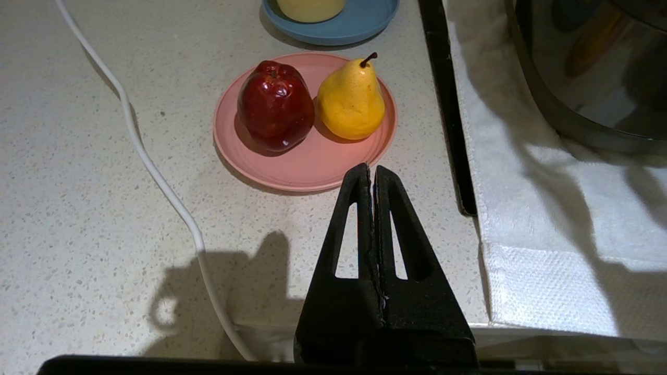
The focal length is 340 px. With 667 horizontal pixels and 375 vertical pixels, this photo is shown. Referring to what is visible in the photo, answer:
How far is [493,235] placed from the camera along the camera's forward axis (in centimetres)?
30.3

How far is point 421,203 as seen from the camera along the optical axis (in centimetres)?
32.4

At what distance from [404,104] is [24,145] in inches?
16.34

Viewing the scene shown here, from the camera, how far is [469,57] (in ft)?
1.36

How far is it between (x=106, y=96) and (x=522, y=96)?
48.4cm

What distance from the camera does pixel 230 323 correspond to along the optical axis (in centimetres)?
26.7

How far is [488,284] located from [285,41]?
372mm

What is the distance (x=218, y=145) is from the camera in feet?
1.08

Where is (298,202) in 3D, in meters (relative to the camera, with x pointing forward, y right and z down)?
(0.323, -0.034, 0.010)

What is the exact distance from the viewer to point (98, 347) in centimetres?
25.8

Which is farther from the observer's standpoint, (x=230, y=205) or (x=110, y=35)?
(x=110, y=35)

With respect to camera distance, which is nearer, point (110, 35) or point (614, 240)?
point (614, 240)

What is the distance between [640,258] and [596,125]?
0.405 feet

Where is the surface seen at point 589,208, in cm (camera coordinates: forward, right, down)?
(31.7, 24.1, 1.6)

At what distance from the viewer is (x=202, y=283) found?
284mm

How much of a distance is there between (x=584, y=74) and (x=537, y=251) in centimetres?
15.8

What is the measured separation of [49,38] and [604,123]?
65.1 cm

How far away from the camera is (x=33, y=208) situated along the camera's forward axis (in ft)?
1.05

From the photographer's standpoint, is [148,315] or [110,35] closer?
[148,315]

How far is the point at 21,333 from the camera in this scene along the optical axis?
0.26m

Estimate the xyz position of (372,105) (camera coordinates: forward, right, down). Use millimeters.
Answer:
(326, 37, -83)
